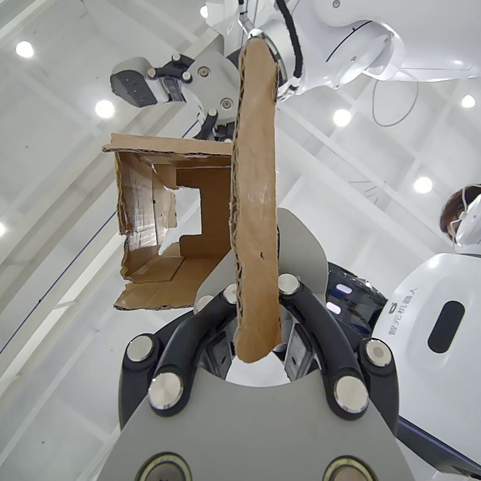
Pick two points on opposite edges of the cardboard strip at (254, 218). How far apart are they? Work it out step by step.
Real span ≈ 11.1 cm
Opposite edges: (253, 39), (256, 360)
Span in the image = √((256 - 253)² + (360 - 39)²) = 321 px
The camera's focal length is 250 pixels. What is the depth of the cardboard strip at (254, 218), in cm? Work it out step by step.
Depth = focal length × real span / span in the image = 250 × 11.1 / 321 = 8.6 cm
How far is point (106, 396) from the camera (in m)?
3.663
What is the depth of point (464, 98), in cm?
422.8
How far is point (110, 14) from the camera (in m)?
3.371
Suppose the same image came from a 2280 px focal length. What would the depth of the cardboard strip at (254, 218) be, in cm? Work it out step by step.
Depth = focal length × real span / span in the image = 2280 × 11.1 / 321 = 78.8 cm
